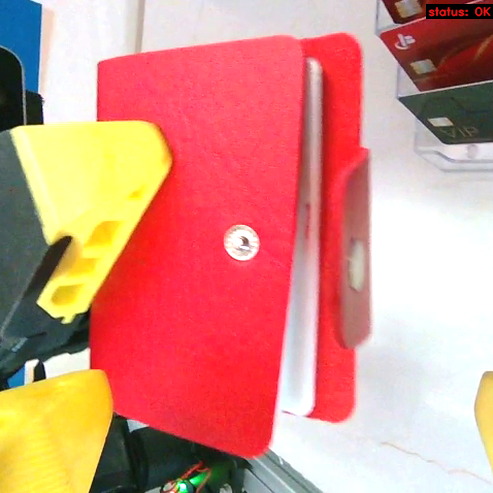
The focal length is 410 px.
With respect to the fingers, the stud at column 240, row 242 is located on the left.
